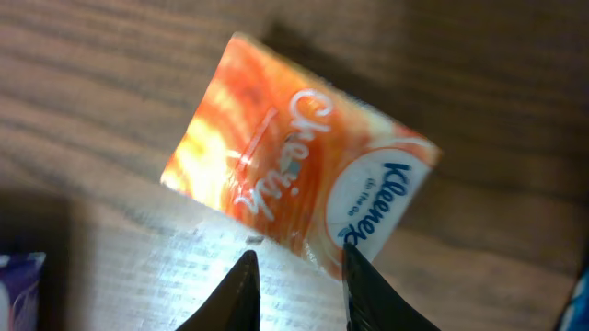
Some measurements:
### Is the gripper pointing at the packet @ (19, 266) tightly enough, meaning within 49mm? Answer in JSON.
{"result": false}

